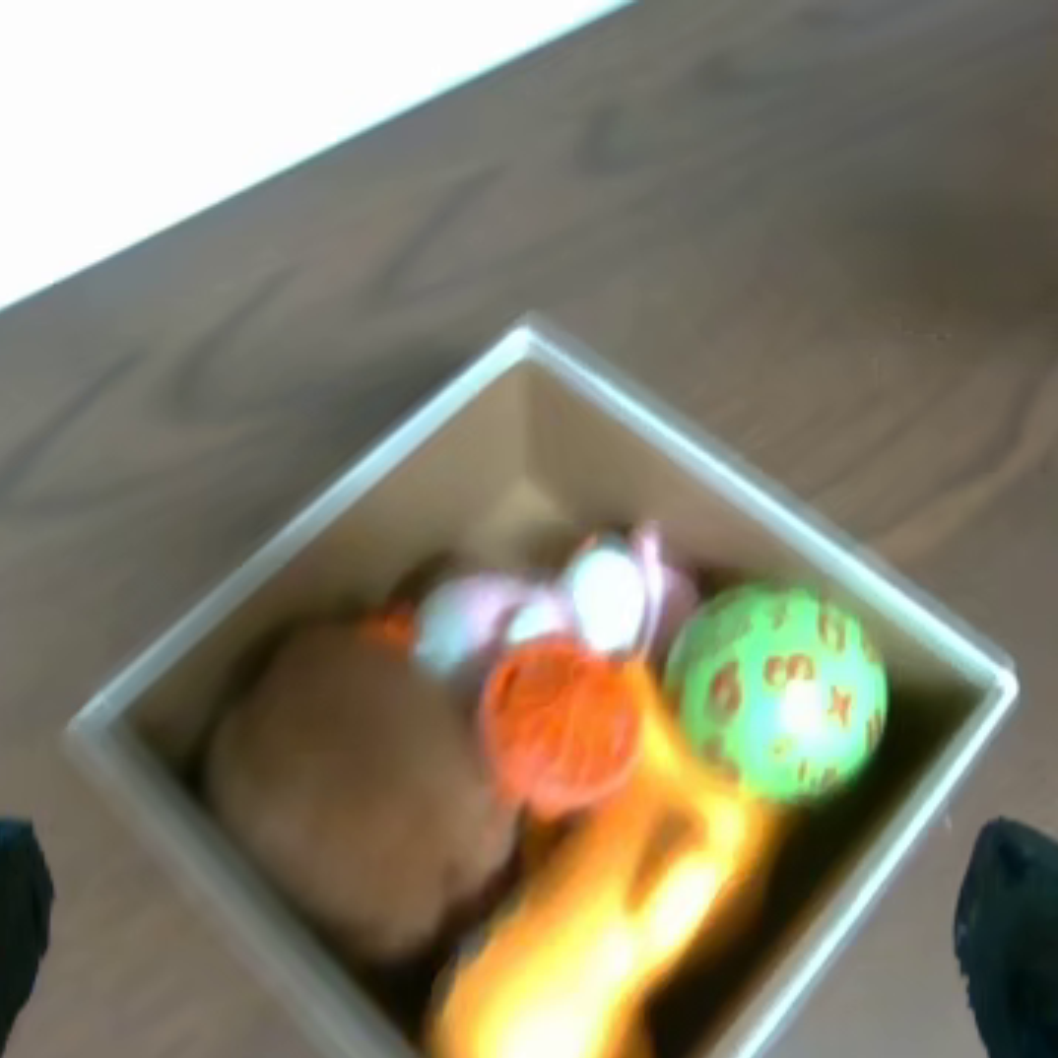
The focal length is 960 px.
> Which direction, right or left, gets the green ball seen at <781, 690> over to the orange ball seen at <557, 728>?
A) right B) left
B) left
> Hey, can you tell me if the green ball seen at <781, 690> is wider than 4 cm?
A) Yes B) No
A) Yes
